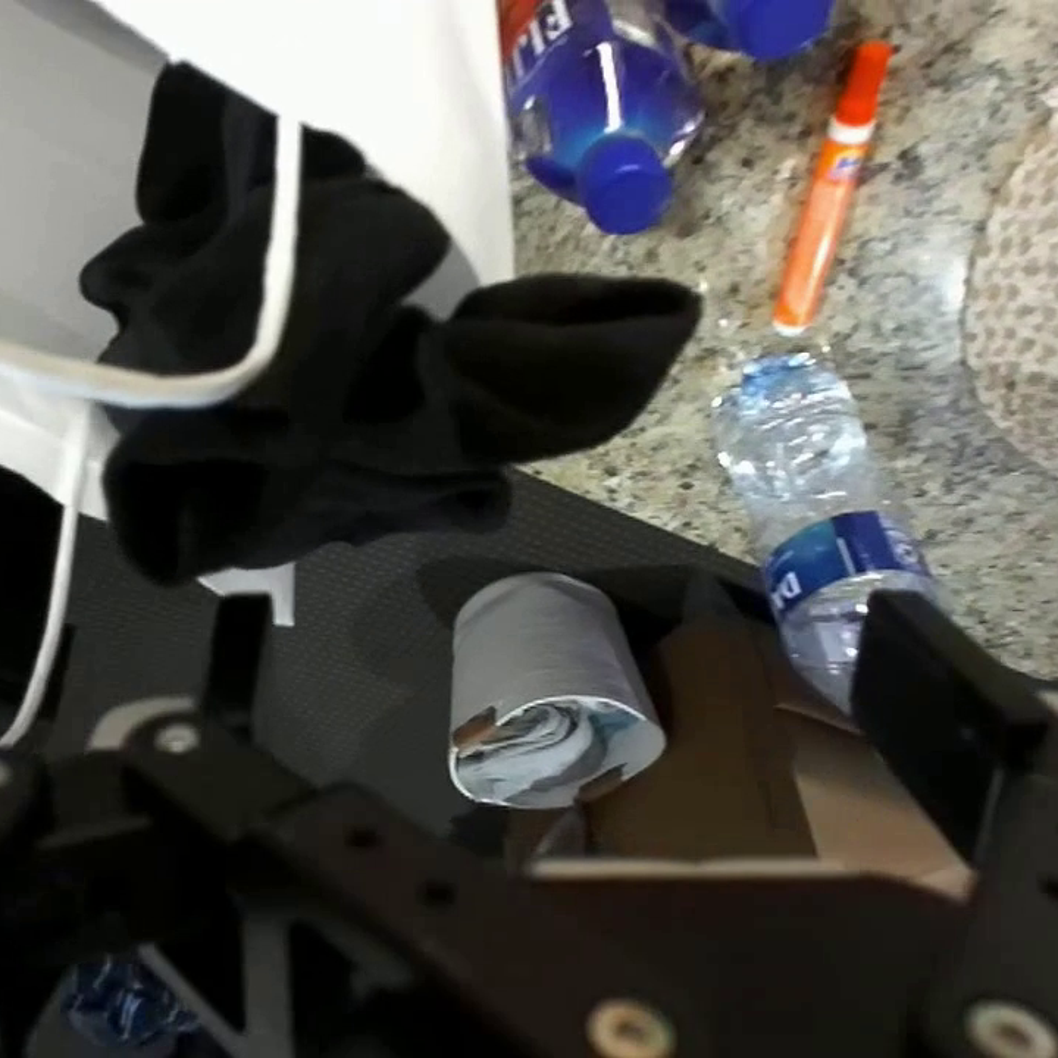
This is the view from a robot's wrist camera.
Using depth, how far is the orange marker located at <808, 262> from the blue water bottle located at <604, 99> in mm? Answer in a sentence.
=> The distance of the orange marker located at <808, 262> from the blue water bottle located at <604, 99> is about 129 mm.
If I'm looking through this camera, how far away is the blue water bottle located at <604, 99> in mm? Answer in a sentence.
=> From the viewpoint of this photo, the blue water bottle located at <604, 99> is 403 mm away.
